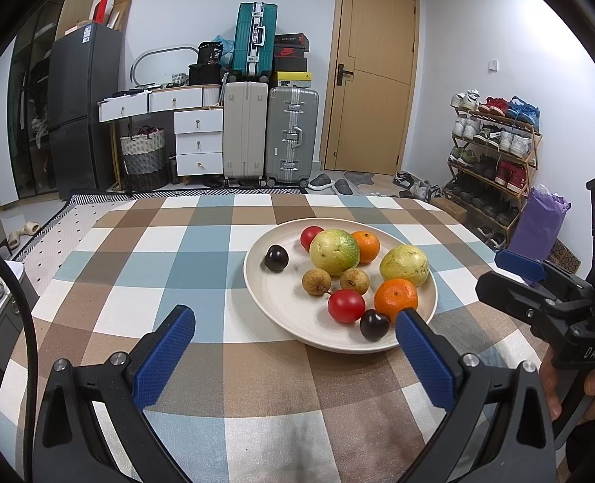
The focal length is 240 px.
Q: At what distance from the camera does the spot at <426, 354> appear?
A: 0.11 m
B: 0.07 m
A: B
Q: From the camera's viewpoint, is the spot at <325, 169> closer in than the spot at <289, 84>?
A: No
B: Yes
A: A
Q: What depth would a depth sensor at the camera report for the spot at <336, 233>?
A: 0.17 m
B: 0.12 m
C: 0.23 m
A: C
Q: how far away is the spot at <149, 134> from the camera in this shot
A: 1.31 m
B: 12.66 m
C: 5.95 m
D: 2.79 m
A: A
